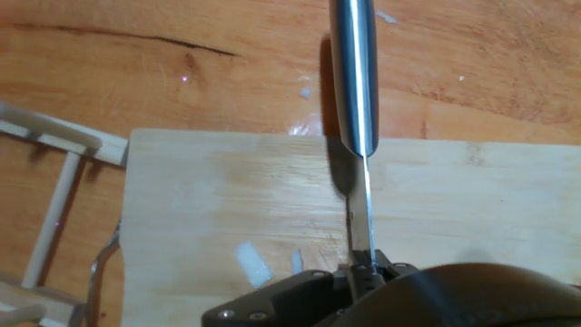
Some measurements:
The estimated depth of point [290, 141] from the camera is two hundred eighty-four millimetres.
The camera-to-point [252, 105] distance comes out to three hundred nine millimetres.
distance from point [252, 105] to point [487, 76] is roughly one hundred seventy-four millimetres
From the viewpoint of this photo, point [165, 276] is two hundred seventy-six millimetres away.
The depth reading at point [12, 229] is three hundred five millimetres.
